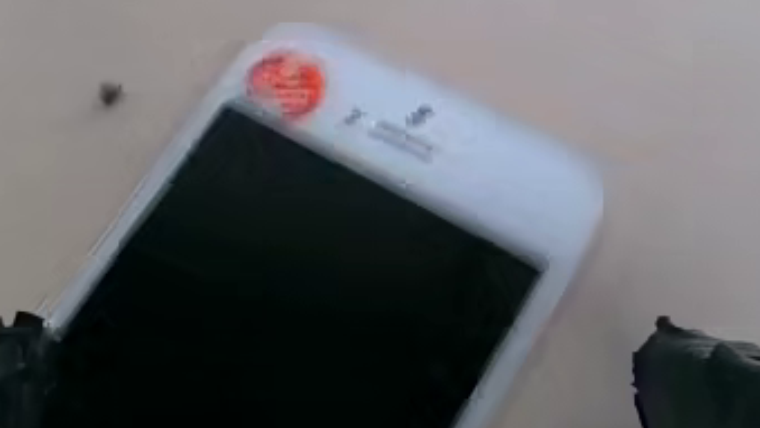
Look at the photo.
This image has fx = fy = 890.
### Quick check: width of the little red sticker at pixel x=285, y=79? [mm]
11 millimetres

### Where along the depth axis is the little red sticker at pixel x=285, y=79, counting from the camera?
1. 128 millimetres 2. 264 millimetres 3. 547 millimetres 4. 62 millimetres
1.

